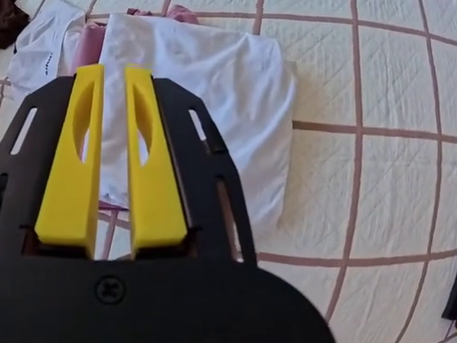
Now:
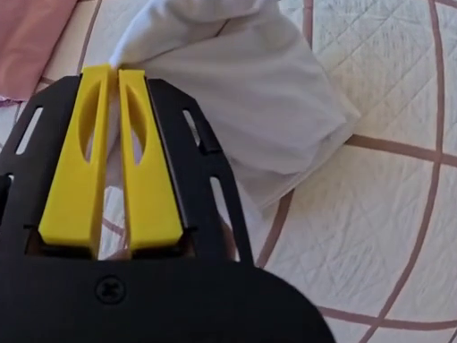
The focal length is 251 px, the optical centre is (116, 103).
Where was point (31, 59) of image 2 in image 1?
hidden
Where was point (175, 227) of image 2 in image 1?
on the gripper
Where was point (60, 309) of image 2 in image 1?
on the gripper
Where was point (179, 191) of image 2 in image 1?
on the gripper
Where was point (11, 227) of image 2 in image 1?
on the gripper
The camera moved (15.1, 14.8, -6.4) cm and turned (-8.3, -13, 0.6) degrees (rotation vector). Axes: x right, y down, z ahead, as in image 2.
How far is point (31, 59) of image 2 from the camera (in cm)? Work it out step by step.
Match in image 1: hidden, so can't triangulate
Estimated depth ≈ 46.5 cm
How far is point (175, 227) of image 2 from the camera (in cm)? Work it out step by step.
Match in image 1: it moves with the camera, so can't triangulate
Estimated depth ≈ 6.2 cm
